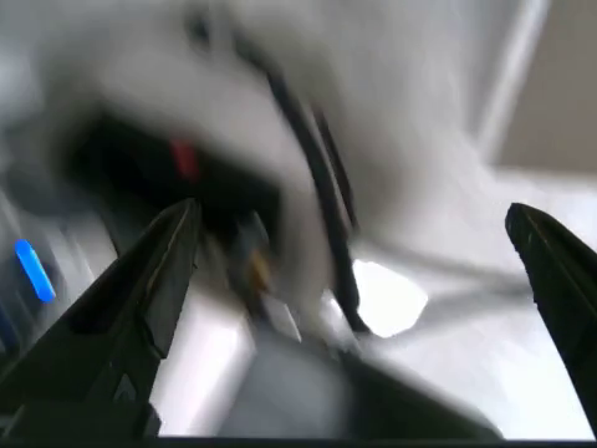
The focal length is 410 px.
[request] Which one is closer to the lens, the spot at x=473, y=347 or the spot at x=511, y=45, in this image? Reply in plain English.
[reply] Going with the spot at x=511, y=45.
[request] Tell me the distance between the spot at x=243, y=144 and the spot at x=47, y=30. Report lengths in cm. Reply in plain English.
[reply] The distance is about 42.4 cm.
[request] How far does the spot at x=243, y=144 lie from the point of view of this shot? Report lengths in cm. Reply in plain English.
[reply] That's 74.9 cm.
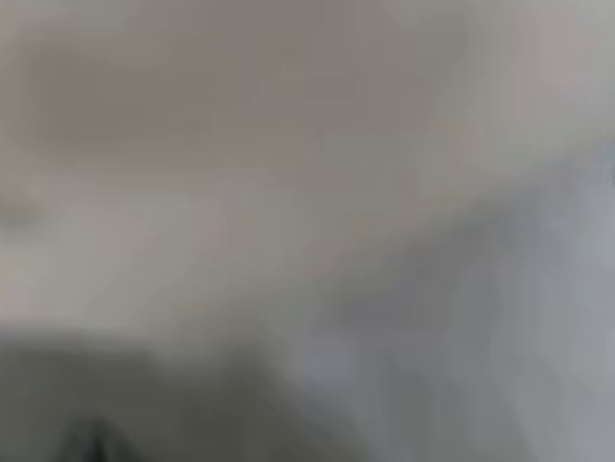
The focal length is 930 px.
[request] Tell me the distance between the spot at x=565, y=418 and the spot at x=384, y=386. Report lengths in cm. Reply in plain English.
[reply] The distance is about 13.7 cm.
[request] How far does the spot at x=406, y=265 lie from the point of view of this shot? Report lengths in cm. Reply in plain English.
[reply] That's 77.5 cm.
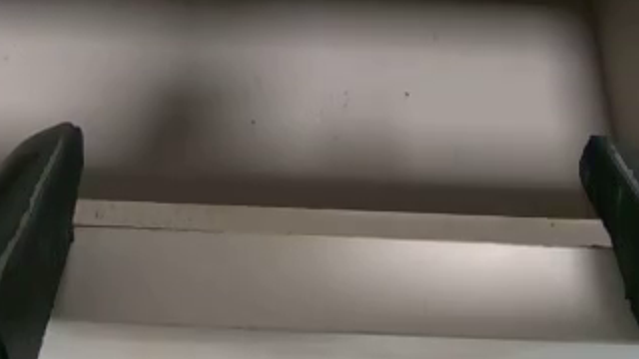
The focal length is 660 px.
[request] Tell me the distance between the spot at x=348, y=298 and the spot at x=106, y=214. Report lengths in cm. Reply in plain English.
[reply] The distance is about 5.8 cm.
[request] How far does the spot at x=222, y=286 lie from the point of view of this shot? Report lengths in cm. Reply in plain English.
[reply] That's 14.6 cm.
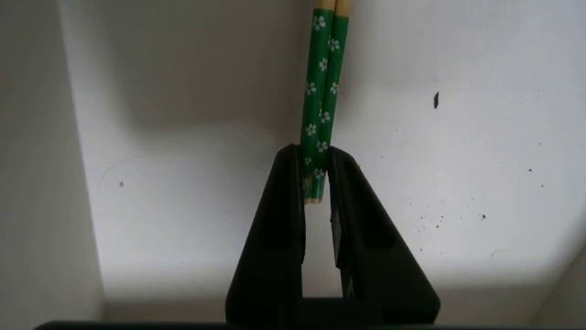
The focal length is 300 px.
[request] Tell me the distance between the spot at x=219, y=70 and the spot at x=234, y=216. Report lengths in cm. Reply in plain English.
[reply] The distance is about 7.8 cm.
[request] How far does the spot at x=219, y=70 lie from the point of view of this shot? Report lengths in cm. Reply in plain English.
[reply] That's 13.2 cm.
